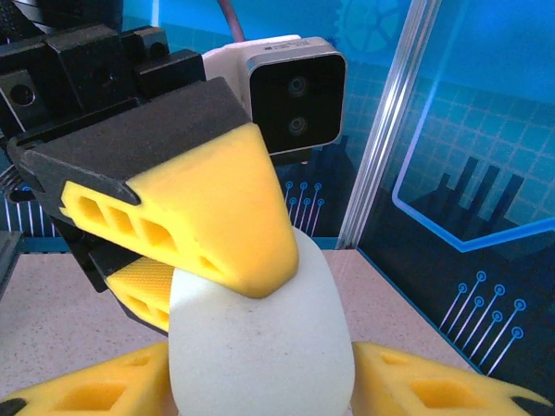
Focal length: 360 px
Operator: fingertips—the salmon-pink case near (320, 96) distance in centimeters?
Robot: not visible
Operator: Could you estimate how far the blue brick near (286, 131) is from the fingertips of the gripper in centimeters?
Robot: can't see any blue brick
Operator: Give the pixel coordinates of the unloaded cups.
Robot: not in frame
